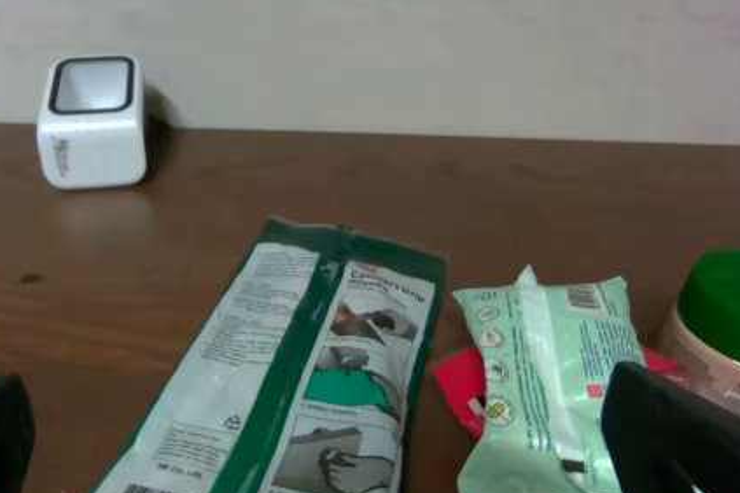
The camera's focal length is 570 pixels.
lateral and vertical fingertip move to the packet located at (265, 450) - left 2.0 cm, down 13.6 cm
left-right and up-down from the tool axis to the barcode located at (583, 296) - right 12.8 cm, down 7.4 cm
